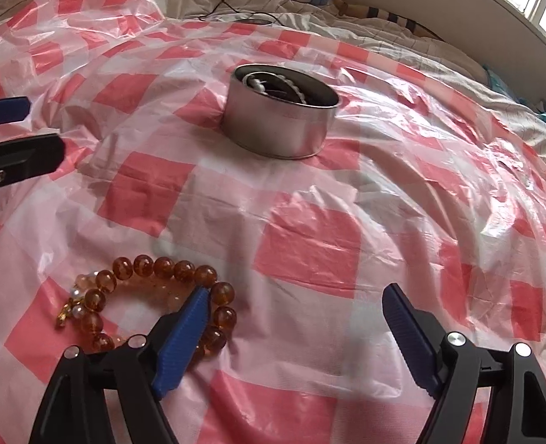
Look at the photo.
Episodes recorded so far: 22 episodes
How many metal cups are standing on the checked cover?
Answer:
Just one
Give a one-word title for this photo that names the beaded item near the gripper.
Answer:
Bracelet
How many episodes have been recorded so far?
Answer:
So far, 22 episodes have been recorded.
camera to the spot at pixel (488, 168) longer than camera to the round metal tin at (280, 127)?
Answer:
yep
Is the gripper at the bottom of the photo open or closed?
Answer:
It is open
